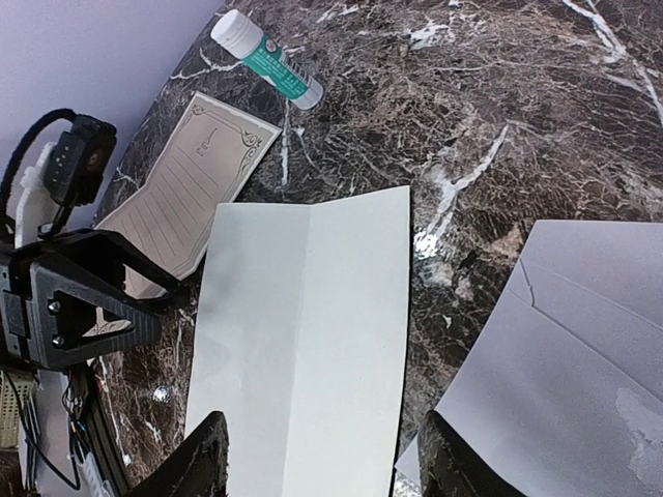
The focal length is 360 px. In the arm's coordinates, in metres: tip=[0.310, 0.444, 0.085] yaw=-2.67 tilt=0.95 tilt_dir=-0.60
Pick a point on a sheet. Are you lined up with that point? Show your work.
Sheet: at (303, 323)
Where the gripper would land, going straight down: (410, 405)
Error right in the picture ~ -0.061 m
Error up in the picture ~ 0.045 m
Picture right, in the arm's axes = (cos(yaw), sin(yaw)) = (cos(-2.67), sin(-2.67)) = (-0.891, -0.454)
Picture up, in the arm's axes = (-sin(yaw), cos(yaw)) = (0.454, -0.891)
Move = error right * picture right + error up * picture up = -0.061 * (-0.891, -0.454) + 0.045 * (0.454, -0.891) = (0.075, -0.012) m
New position = tip + move = (0.310, 0.444) + (0.075, -0.012) = (0.385, 0.432) m
Length of the move = sqrt(0.075**2 + (-0.012)**2) = 0.076 m
Lined up (within 0.02 m)? 0.076 >= 0.02, so no
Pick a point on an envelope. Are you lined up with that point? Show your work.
Envelope: at (553, 396)
Where the gripper would land, going straight down: (410, 405)
Error right in the picture ~ 0.065 m
Error up in the picture ~ 0.000 m
Picture right, in the arm's axes = (cos(yaw), sin(yaw)) = (cos(-2.67), sin(-2.67)) = (-0.891, -0.454)
Picture up, in the arm's axes = (-sin(yaw), cos(yaw)) = (0.454, -0.891)
Move = error right * picture right + error up * picture up = 0.065 * (-0.891, -0.454) + 0.000 * (0.454, -0.891) = (-0.058, -0.030) m
New position = tip + move = (0.310, 0.444) + (-0.058, -0.030) = (0.252, 0.414) m
Length of the move = sqrt((-0.058)**2 + (-0.030)**2) = 0.065 m
Lined up (within 0.02 m)? 0.065 >= 0.02, so no
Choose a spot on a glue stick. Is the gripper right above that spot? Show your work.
Glue stick: at (235, 31)
Where the gripper would land, going straight down: (410, 405)
Error right in the picture ~ -0.051 m
Error up in the picture ~ 0.197 m
Picture right, in the arm's axes = (cos(yaw), sin(yaw)) = (cos(-2.67), sin(-2.67)) = (-0.891, -0.454)
Picture up, in the arm's axes = (-sin(yaw), cos(yaw)) = (0.454, -0.891)
Move = error right * picture right + error up * picture up = -0.051 * (-0.891, -0.454) + 0.197 * (0.454, -0.891) = (0.135, -0.152) m
New position = tip + move = (0.310, 0.444) + (0.135, -0.152) = (0.445, 0.292) m
Length of the move = sqrt(0.135**2 + (-0.152)**2) = 0.203 m
Lined up (within 0.02 m)? 0.203 >= 0.02, so no
